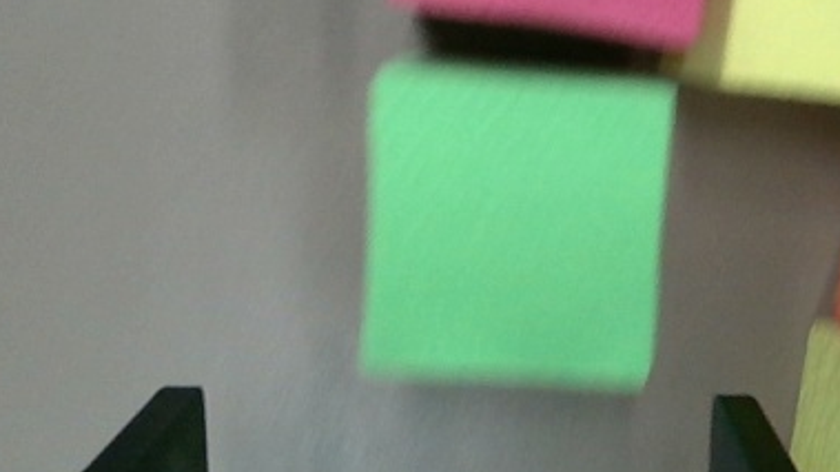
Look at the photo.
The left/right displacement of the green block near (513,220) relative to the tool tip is 1.0 cm right.
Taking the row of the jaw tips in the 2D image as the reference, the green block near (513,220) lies above it.
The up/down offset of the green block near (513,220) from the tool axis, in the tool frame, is 4.1 cm up.
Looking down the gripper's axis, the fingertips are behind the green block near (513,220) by 0.8 cm.
